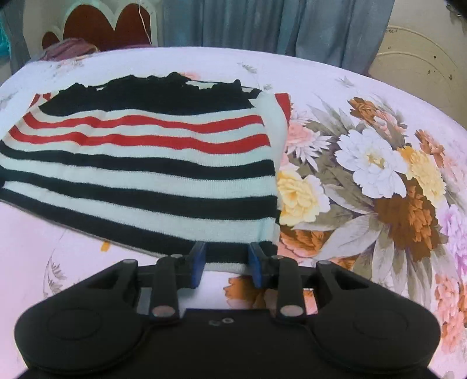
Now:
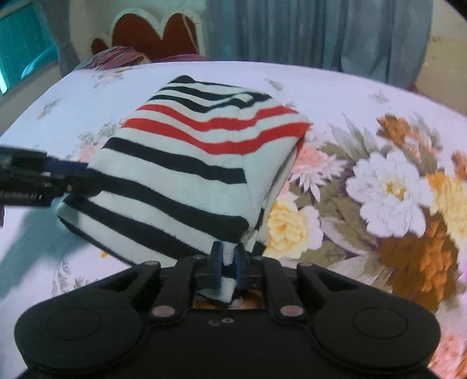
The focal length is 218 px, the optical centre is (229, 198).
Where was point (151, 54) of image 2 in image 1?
[103, 45]
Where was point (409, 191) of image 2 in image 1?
[387, 161]
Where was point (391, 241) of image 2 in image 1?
[383, 201]
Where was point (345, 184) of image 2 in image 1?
[334, 156]
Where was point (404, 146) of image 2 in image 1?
[375, 124]
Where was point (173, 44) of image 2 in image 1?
[125, 34]
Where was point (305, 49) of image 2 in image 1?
[260, 38]
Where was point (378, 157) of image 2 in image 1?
[356, 133]
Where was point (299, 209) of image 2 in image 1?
[303, 178]
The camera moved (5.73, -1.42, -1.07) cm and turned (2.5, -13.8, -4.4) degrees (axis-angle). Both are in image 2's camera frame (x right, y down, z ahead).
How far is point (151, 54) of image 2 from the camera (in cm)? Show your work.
In image 1: (103, 45)
Lens distortion: too large to triangulate
Estimated depth ≈ 148.4 cm
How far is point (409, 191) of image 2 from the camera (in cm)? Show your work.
In image 1: (387, 161)
Lens distortion: too large to triangulate
Estimated depth ≈ 19.2 cm
